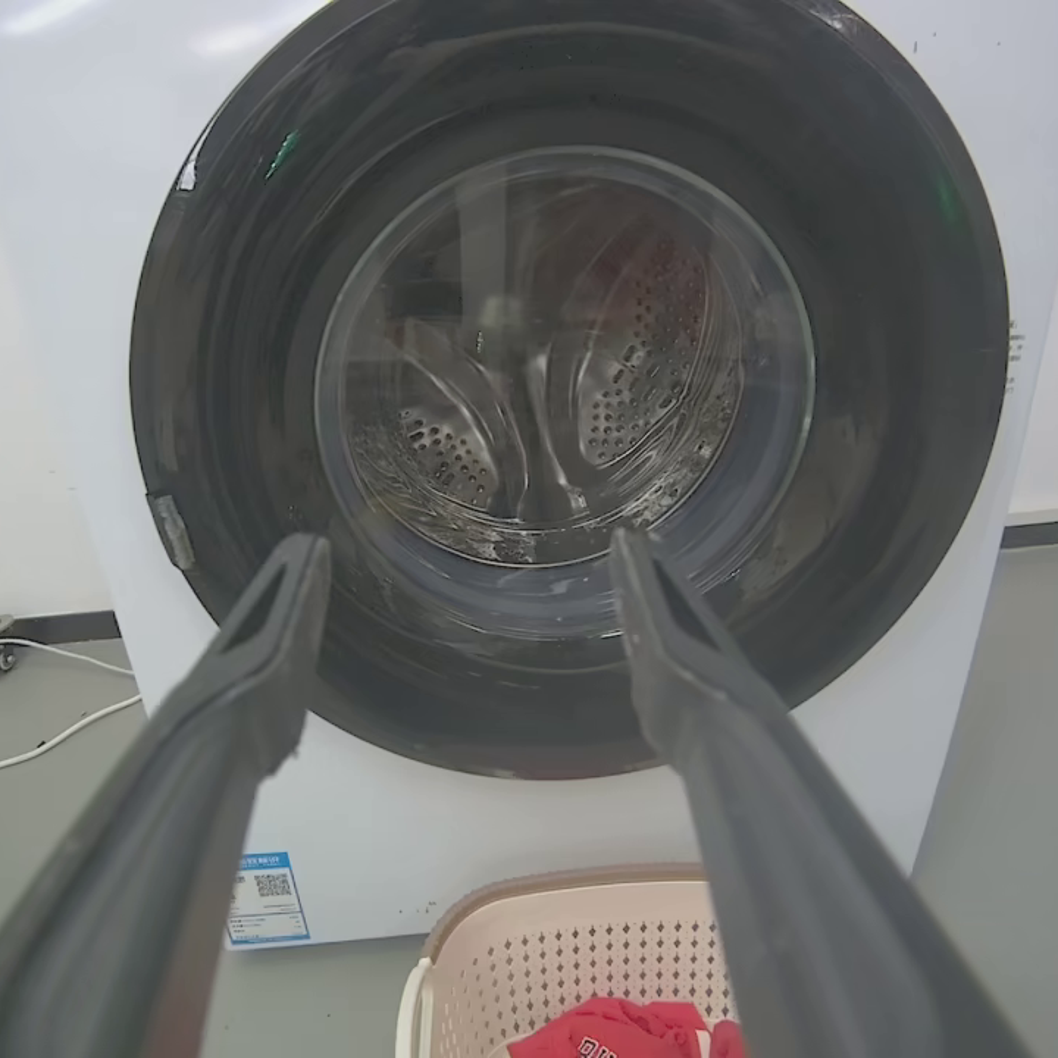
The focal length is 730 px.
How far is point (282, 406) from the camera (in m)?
0.433
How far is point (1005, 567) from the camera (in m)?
1.128
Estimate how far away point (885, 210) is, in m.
0.372
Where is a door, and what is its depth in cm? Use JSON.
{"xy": [240, 398], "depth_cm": 41.5}
